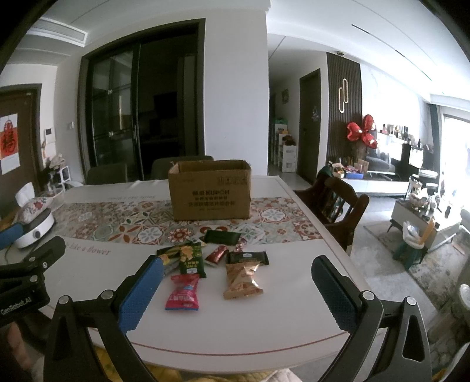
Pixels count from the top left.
Input: Determine whether the box at pixel (206,190) is wider than 38 centimetres.
a. Yes
b. No
Output: b
Input: The red pack at pixel (183,298) and the box at pixel (206,190): which one is nearer to the camera?
a. the box
b. the red pack
Output: b
Input: what is distance between the red pack at pixel (183,298) and the box at pixel (206,190)
a. 92 centimetres
b. 30 centimetres
c. 53 centimetres
d. 17 centimetres
Output: b
